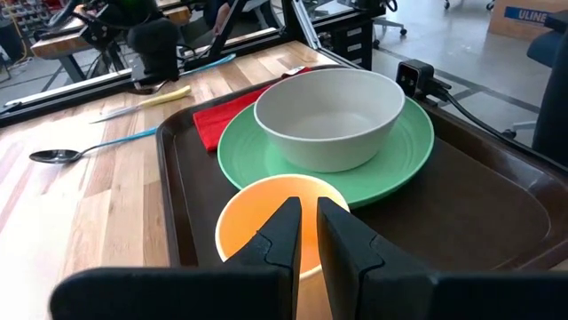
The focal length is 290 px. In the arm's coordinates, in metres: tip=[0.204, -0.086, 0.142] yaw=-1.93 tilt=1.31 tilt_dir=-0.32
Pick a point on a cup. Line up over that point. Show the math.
Cup: pixel (265, 200)
Where the gripper would land: below the picture
Gap right in the picture ≈ -0.037 m
Gap up in the picture ≈ 0.084 m
Picture right, in the arm's axes = (cos(yaw), sin(yaw)) = (cos(-1.93), sin(-1.93)) = (-0.352, -0.936)
Picture up, in the arm's axes = (-sin(yaw), cos(yaw)) = (0.936, -0.352)
Move = gap right × picture right + gap up × picture up = -0.037 × (-0.352, -0.936) + 0.084 × (0.936, -0.352) = (0.092, 0.005) m
New position = tip + move = (0.204, -0.086) + (0.092, 0.005) = (0.296, -0.081) m
Distance to move = √(0.092² + 0.005²) = 0.092 m
Lined up already (within 0.02 m)? 0.092 ≥ 0.02, so no
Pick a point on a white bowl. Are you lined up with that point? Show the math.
White bowl: pixel (330, 113)
Where the gripper would land: below the picture
Gap right in the picture ≈ 0.036 m
Gap up in the picture ≈ 0.304 m
Picture right, in the arm's axes = (cos(yaw), sin(yaw)) = (cos(-1.93), sin(-1.93)) = (-0.352, -0.936)
Picture up, in the arm's axes = (-sin(yaw), cos(yaw)) = (0.936, -0.352)
Move = gap right × picture right + gap up × picture up = 0.036 × (-0.352, -0.936) + 0.304 × (0.936, -0.352) = (0.272, -0.141) m
New position = tip + move = (0.204, -0.086) + (0.272, -0.141) = (0.476, -0.227) m
Distance to move = √(0.272² + (-0.141)²) = 0.306 m
Lined up (within 0.02 m)? 0.306 ≥ 0.02, so no
